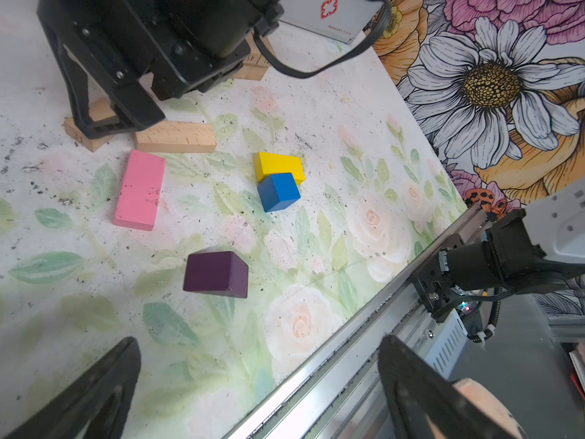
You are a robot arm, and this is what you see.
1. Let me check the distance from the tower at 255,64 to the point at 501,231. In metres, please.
~0.378 m.
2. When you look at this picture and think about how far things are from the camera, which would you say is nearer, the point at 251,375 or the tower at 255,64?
The point at 251,375.
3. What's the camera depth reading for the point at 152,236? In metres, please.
~0.192 m.
